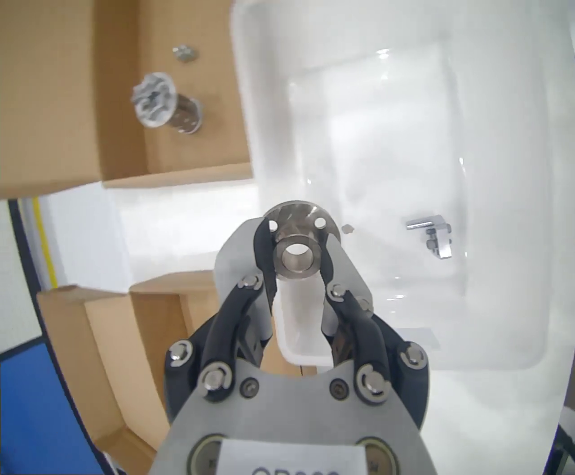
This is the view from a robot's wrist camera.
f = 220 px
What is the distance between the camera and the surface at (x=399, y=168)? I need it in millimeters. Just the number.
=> 224
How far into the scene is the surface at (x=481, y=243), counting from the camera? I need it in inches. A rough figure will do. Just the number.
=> 8
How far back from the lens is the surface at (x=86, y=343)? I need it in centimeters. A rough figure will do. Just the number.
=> 38
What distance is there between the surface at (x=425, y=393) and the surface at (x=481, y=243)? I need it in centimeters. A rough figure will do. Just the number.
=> 23
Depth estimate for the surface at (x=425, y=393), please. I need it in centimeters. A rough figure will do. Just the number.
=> 6
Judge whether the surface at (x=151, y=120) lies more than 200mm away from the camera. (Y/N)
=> Y
